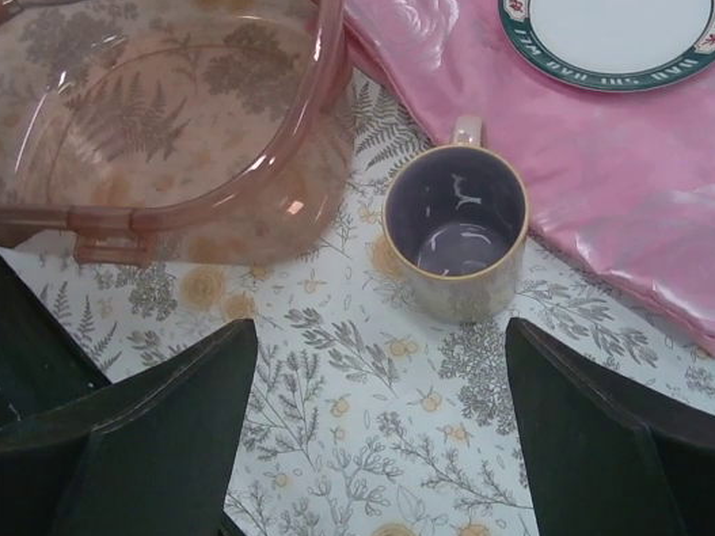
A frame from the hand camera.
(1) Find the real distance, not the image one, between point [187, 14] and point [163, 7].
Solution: Estimated: 35 millimetres.
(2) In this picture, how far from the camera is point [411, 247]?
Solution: Estimated at 381 millimetres.
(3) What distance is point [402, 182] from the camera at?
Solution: 324 millimetres.
